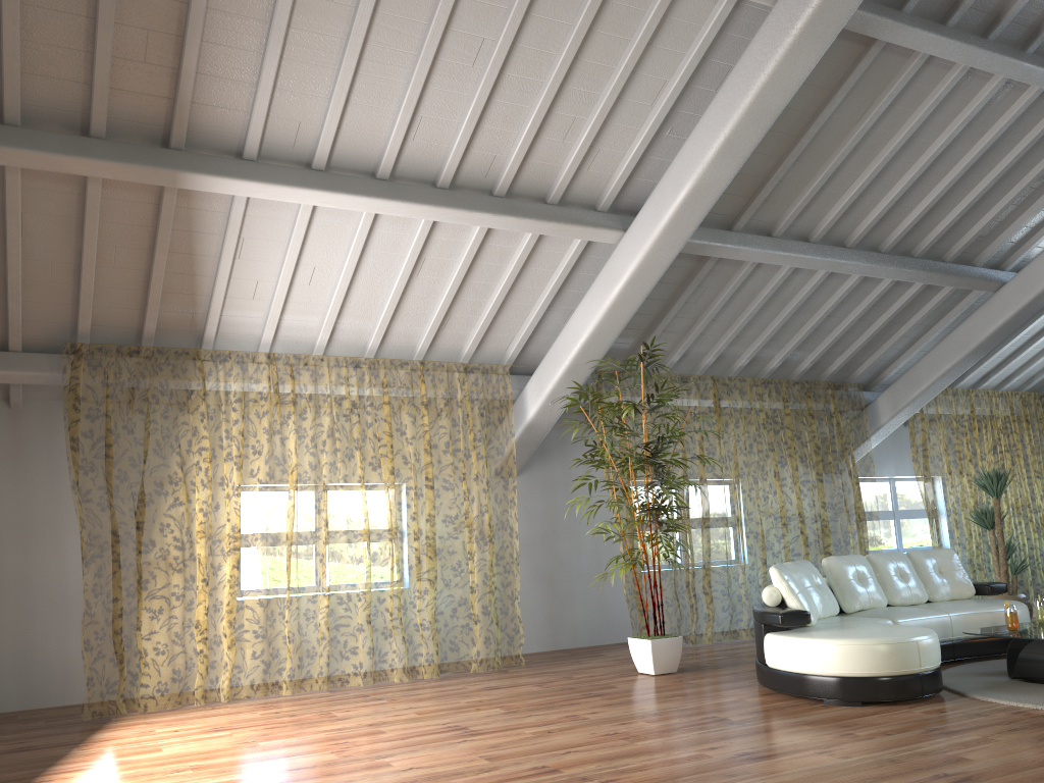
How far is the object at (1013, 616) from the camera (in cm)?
572.5
